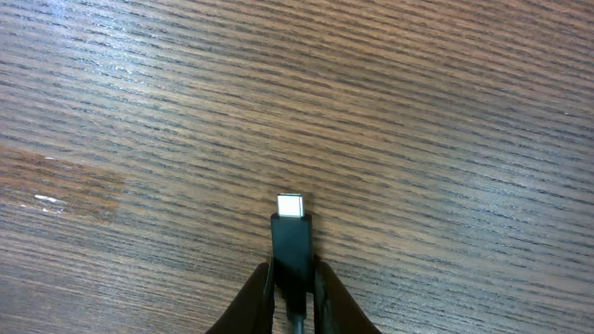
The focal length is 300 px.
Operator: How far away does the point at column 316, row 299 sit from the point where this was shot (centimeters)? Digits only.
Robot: 8.9
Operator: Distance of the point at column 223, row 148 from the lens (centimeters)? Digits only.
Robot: 9.0
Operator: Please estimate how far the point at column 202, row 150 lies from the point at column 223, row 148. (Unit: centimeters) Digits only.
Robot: 0.6
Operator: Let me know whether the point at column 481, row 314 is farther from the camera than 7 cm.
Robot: yes
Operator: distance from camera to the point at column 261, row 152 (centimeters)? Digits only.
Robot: 9.0
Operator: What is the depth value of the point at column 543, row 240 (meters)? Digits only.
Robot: 0.094
